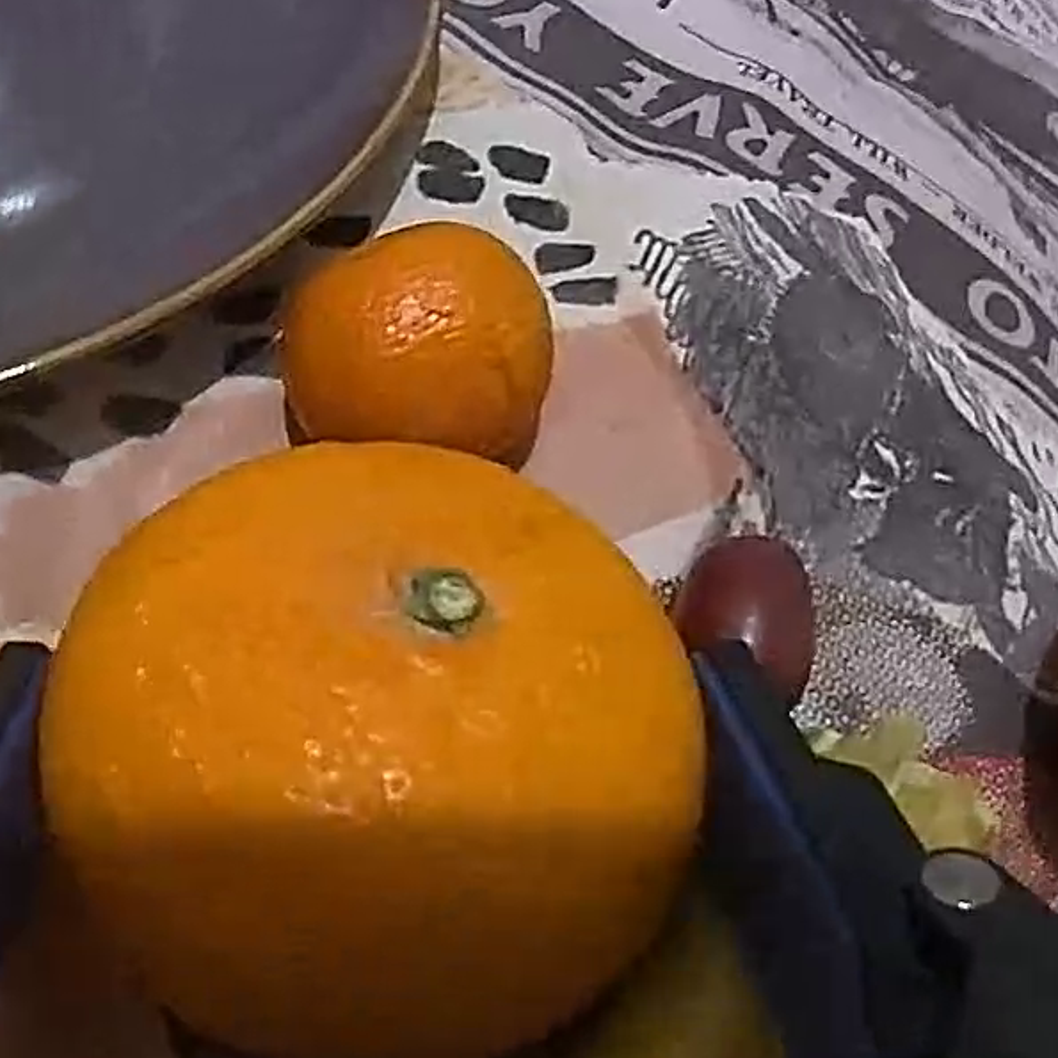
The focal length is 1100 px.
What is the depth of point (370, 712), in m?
0.085
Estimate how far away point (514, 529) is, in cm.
10.1
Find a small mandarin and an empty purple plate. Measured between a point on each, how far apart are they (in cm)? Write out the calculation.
Small mandarin: at (418, 344), depth ~ 13.5 cm
Empty purple plate: at (59, 20), depth ~ 20.2 cm
Difference across the image ~ 9.6 cm
Depth difference = 20.2 - 13.5 = 6.7 cm
Distance = sqrt(difference across the image**2 + depth difference**2) = sqrt(9.6**2 + 6.7**2) = 11.7 cm
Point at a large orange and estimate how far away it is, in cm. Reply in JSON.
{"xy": [374, 749], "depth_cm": 8.4}
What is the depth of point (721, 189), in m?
0.186
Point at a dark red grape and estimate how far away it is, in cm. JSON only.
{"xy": [753, 598], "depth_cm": 13.1}
